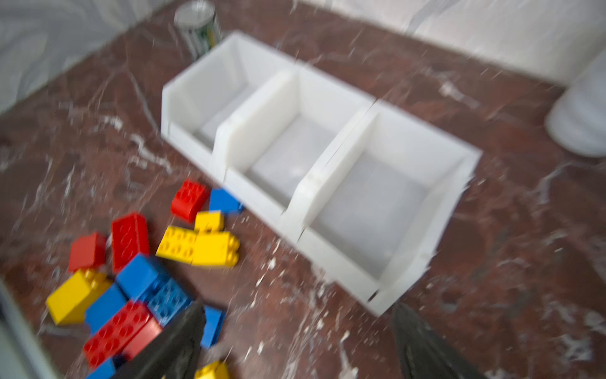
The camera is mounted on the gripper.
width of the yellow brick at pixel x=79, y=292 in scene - 3.7 centimeters
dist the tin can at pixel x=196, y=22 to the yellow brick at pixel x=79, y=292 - 42.6 centimeters
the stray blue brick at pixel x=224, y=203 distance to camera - 28.6 centimeters
